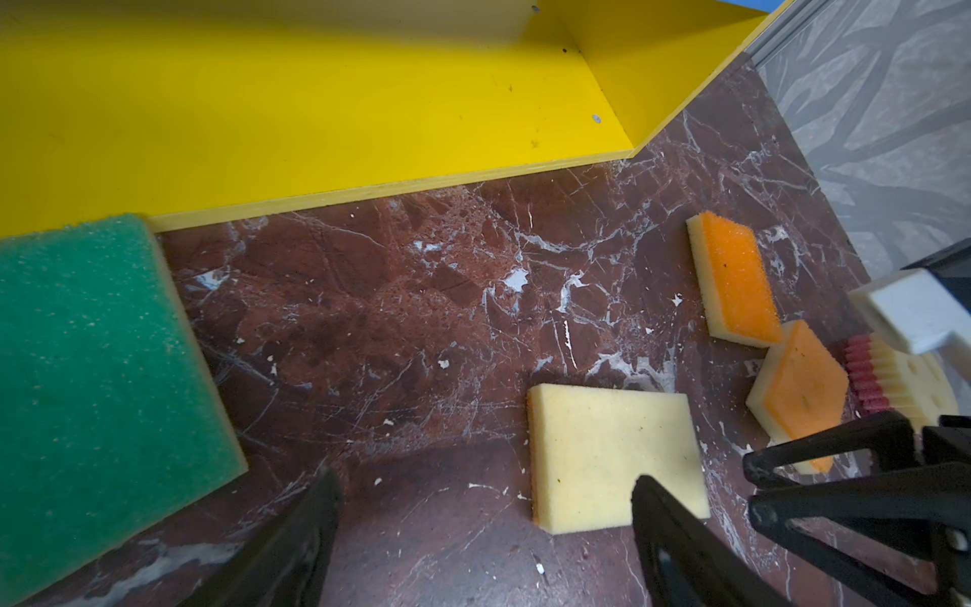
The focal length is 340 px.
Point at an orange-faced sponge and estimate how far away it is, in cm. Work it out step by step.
Pixel: (736, 294)
Endpoints: (721, 217), (748, 344)
Span in pixels = sqrt((748 - 721)^2 + (344 - 217)^2) = 130 px
Physical span: about 11.6 cm
Depth = focal length * physical span / span in pixels = 340 * 11.6 / 130 = 30.3 cm
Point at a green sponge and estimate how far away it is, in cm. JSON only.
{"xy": [119, 443], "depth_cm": 12.4}
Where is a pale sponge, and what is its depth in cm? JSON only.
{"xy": [605, 437], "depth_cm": 20.4}
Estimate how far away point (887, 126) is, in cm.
49.7
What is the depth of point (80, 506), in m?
0.115
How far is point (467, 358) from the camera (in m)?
0.207
